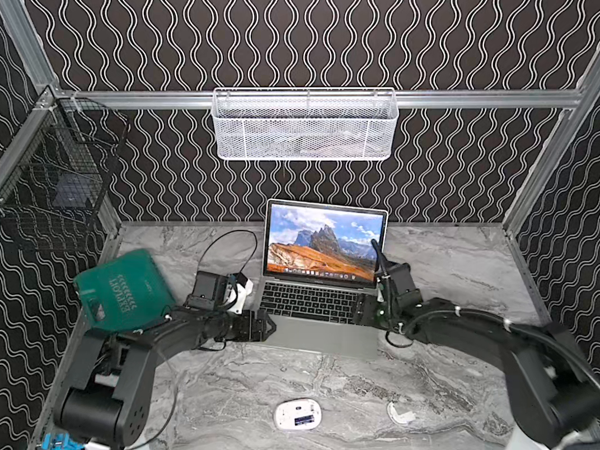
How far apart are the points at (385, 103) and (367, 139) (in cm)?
11.7
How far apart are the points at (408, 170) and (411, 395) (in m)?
0.590
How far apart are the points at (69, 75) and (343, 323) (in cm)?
84.1
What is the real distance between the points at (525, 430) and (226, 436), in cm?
55.6
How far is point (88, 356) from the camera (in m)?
0.505
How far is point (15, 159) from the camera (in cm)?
78.7
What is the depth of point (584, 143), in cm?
96.6
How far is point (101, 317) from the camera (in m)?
0.994
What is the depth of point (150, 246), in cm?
119.4
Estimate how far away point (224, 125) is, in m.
0.879
